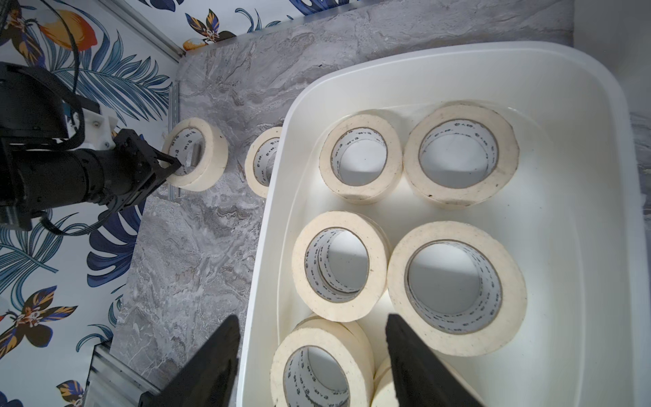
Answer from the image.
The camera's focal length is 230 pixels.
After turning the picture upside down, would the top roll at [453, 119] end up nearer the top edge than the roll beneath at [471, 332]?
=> no
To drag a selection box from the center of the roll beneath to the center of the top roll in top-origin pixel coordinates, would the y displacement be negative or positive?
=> negative
